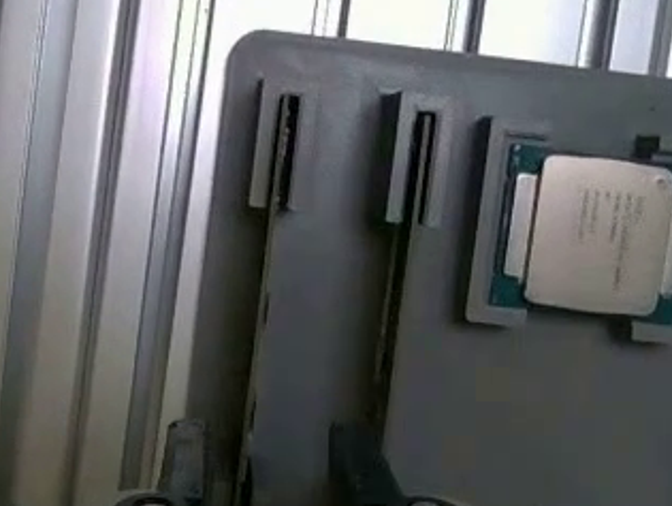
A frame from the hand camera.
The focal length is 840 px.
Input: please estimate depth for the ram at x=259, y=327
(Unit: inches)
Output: 9 inches
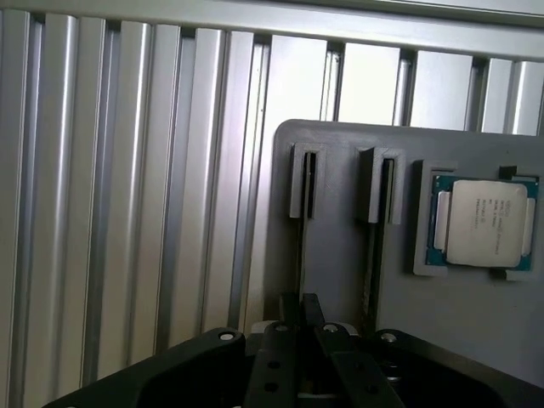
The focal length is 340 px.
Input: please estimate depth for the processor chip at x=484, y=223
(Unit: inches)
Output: 6 inches
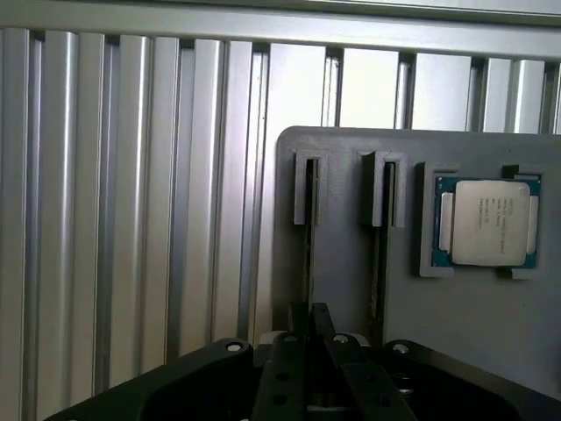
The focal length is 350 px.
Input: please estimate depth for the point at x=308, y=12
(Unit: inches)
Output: 7 inches
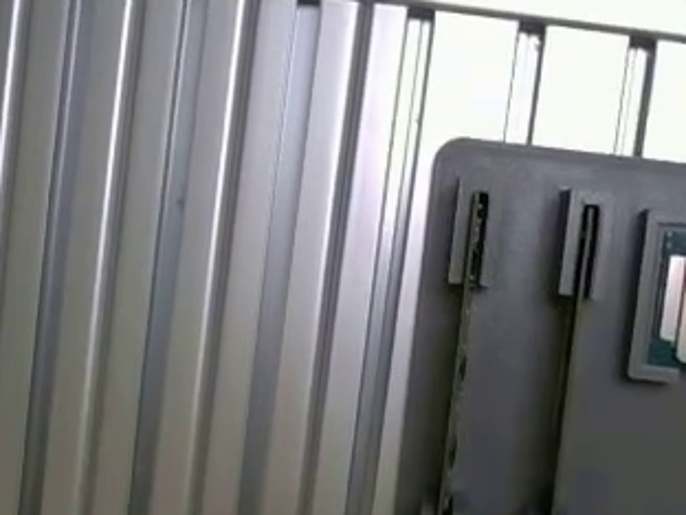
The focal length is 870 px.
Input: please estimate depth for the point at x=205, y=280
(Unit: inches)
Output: 12 inches
